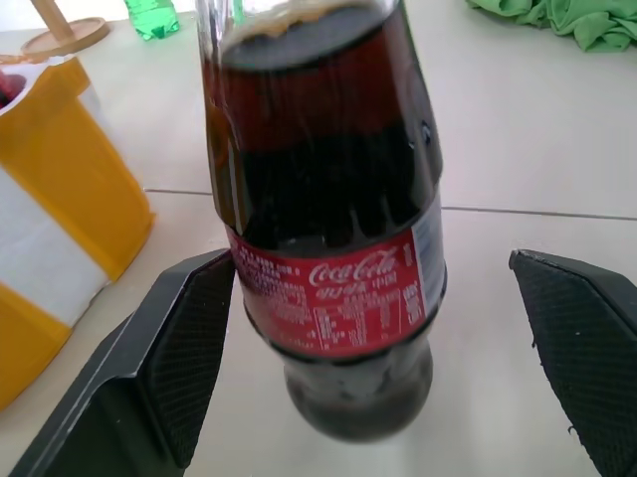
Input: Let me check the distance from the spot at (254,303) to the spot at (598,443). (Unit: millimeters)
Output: 70 mm
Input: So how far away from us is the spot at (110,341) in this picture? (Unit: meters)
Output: 0.063 m
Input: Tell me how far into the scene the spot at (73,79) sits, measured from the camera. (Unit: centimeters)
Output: 19.7 cm
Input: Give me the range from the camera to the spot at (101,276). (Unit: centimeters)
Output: 22.5 cm
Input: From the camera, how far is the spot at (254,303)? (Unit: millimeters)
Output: 91 mm
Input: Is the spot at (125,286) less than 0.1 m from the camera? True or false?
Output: false
